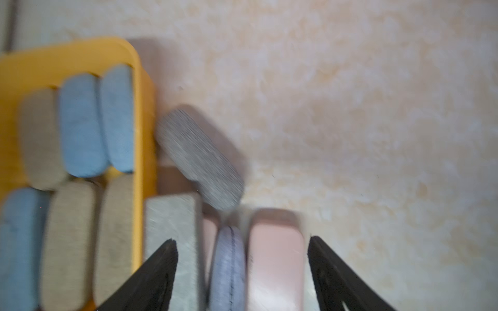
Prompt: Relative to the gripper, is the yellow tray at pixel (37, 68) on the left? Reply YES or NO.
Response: YES.

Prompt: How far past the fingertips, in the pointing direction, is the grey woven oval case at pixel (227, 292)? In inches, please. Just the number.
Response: 1.7

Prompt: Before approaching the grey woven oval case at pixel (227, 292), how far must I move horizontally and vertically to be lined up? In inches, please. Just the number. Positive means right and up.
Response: -0.8, -4.9

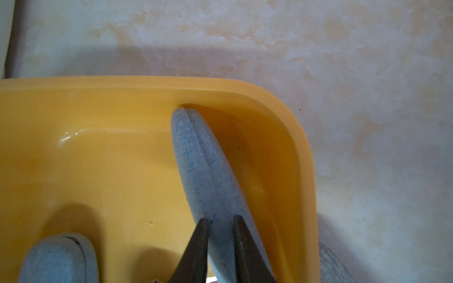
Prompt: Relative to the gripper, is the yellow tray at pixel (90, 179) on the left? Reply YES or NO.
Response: YES.

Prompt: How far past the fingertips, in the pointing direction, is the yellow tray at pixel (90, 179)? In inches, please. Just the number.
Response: 2.6

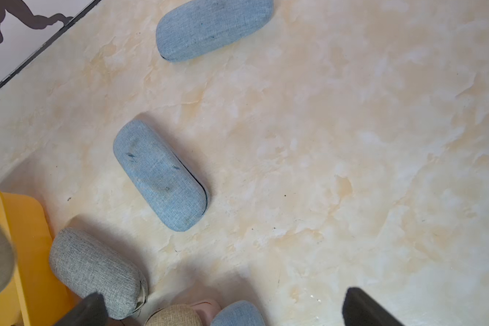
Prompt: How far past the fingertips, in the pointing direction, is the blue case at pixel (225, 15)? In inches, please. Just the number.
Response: 11.3

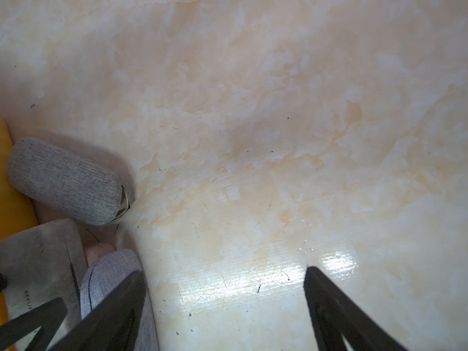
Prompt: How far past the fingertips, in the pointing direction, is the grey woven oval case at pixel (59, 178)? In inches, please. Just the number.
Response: 4.8

